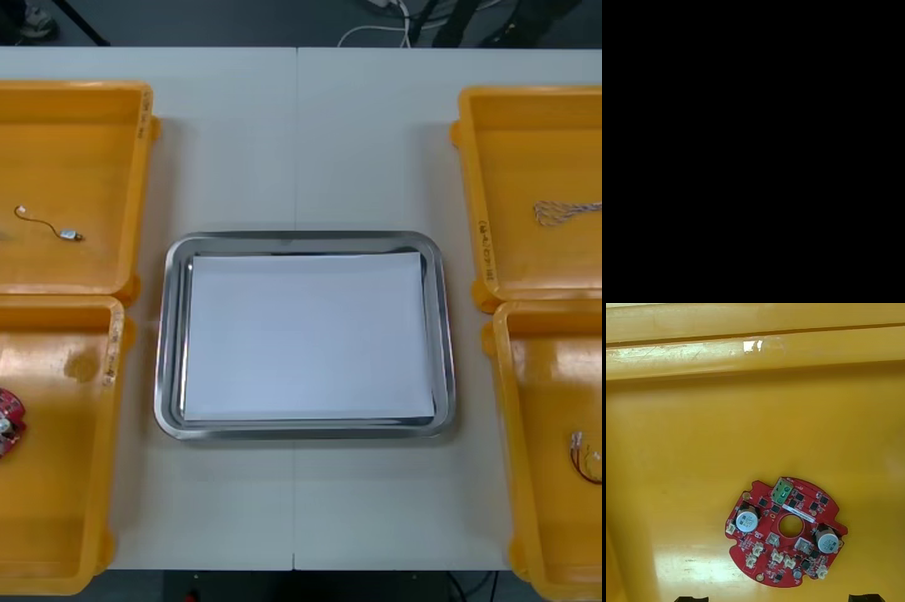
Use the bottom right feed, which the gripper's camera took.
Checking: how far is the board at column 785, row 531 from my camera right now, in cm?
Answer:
Depth: 24.4 cm.
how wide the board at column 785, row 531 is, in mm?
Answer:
90 mm or so.
